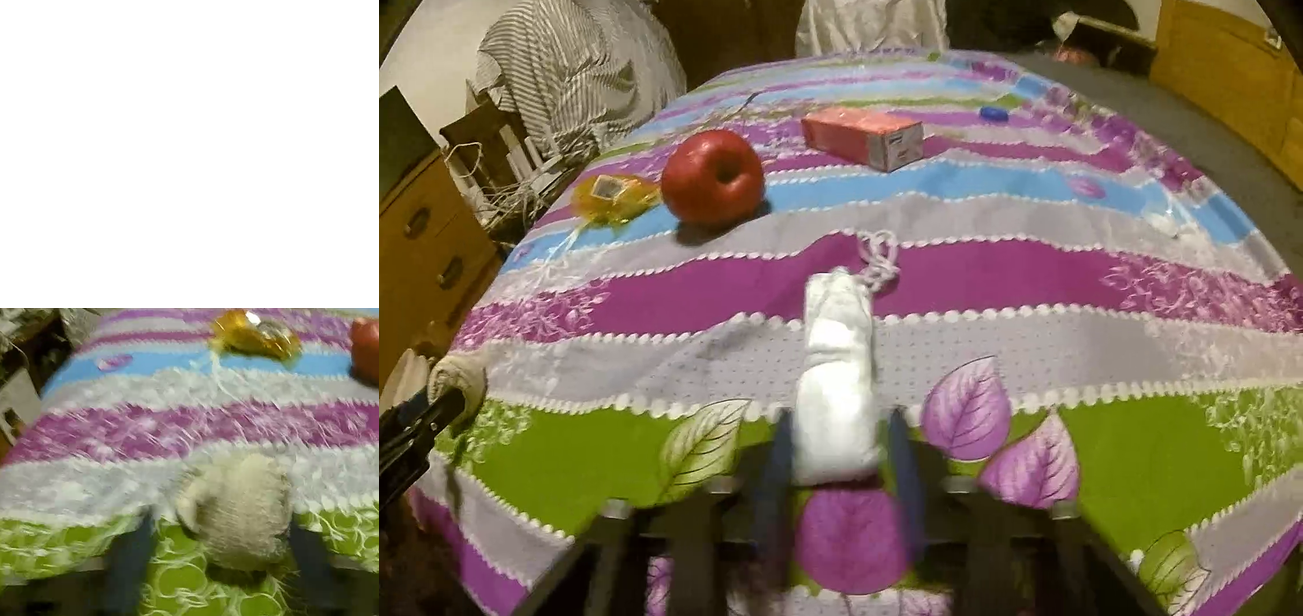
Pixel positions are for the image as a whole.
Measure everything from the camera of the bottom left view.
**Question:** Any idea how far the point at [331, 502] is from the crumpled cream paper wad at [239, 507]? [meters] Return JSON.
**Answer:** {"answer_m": 0.07}

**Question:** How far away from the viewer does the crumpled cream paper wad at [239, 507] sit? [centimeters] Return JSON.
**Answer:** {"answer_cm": 11}

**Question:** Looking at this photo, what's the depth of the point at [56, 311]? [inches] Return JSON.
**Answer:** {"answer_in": 37}

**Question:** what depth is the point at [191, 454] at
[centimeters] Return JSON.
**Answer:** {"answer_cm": 18}

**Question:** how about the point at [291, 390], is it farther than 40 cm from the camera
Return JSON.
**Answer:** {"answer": false}

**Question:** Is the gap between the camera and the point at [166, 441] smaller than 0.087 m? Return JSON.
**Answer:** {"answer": false}

